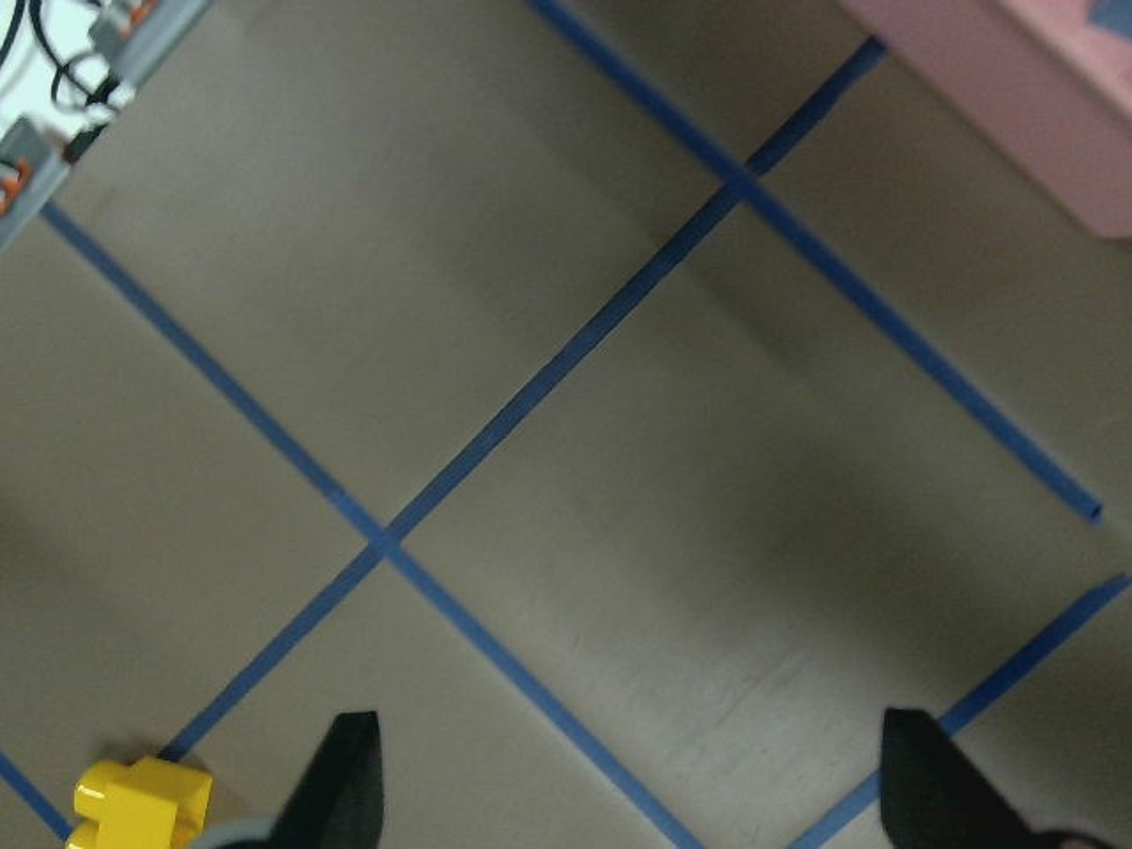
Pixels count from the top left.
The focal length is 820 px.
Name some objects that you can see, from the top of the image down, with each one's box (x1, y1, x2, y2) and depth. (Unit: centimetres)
- blue object: [0, 752, 73, 840], 42.7 cm
- yellow plastic block: [67, 757, 212, 849], 38.1 cm

